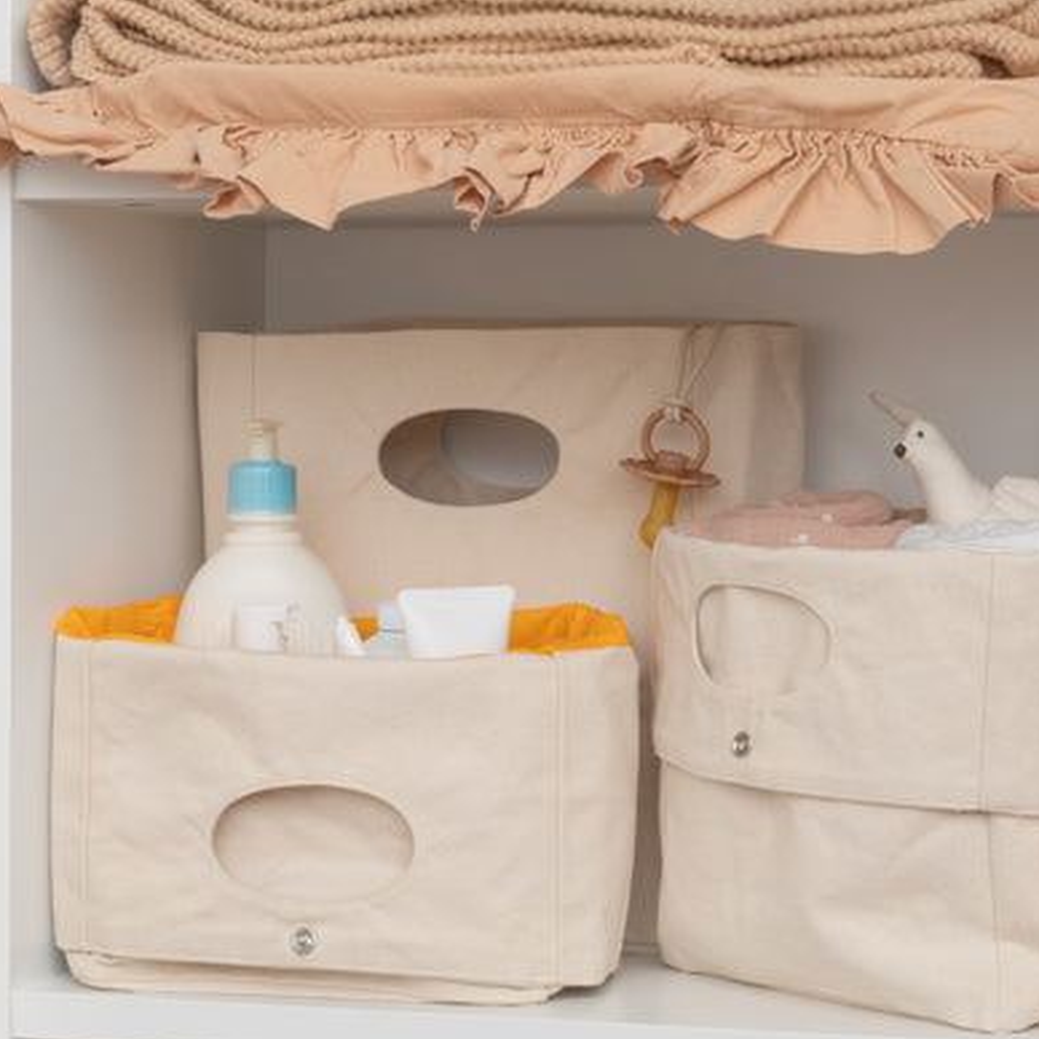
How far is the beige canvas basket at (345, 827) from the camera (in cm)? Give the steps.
Opposite edges: (50, 802), (636, 802)
Actual span ≈ 27.5 cm
Span in pixels = 636 - 50 = 586 px
Focal length ≈ 3240 px
Depth = focal length × actual span / span in pixels = 3240 × 27.5 / 586 = 152.0 cm
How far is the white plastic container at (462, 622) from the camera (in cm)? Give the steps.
Opposite edges: (397, 607), (514, 602)
Actual span ≈ 5.6 cm
Span in pixels = √((514 - 397)² + (607 - 602)²) = 117 px
Depth = focal length × actual span / span in pixels = 3240 × 5.6 / 117 = 155.1 cm
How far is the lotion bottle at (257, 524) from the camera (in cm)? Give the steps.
Opposite edges: (261, 421), (260, 647)
Actual span ≈ 11.0 cm
Span in pixels = √((261 - 260)² + (647 - 421)²) = 226 px
Depth = focal length × actual span / span in pixels = 3240 × 11.0 / 226 = 157.7 cm
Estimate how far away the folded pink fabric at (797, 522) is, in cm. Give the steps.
Opposite edges: (677, 522), (921, 522)
Actual span ≈ 11.9 cm
Span in pixels = 921 - 677 = 244 px
Depth = focal length × actual span / span in pixels = 3240 × 11.9 / 244 = 158.0 cm
